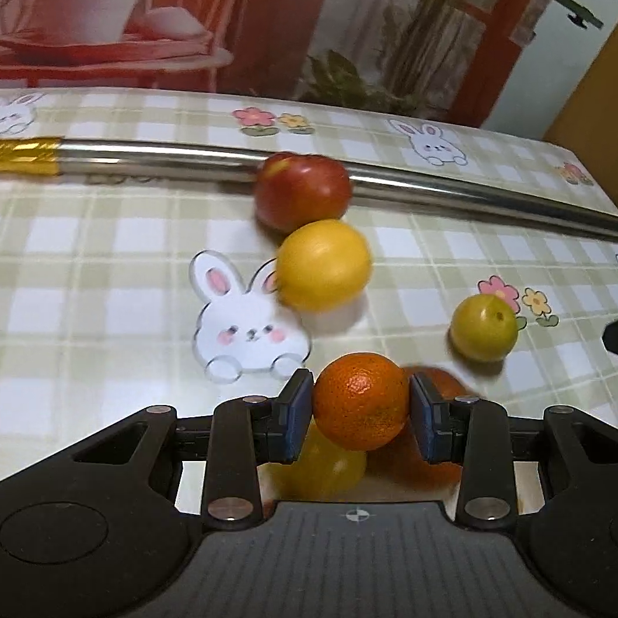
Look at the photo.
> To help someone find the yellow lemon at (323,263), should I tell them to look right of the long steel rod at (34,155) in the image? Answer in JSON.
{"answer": "yes"}
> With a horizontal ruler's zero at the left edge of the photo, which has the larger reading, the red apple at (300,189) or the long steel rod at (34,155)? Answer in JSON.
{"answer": "the red apple"}
